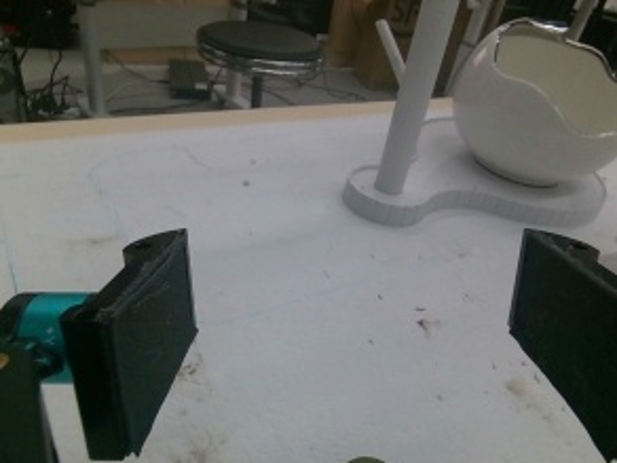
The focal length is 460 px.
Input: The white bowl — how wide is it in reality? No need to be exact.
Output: 0.13 metres
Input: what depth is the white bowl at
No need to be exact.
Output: 0.30 metres
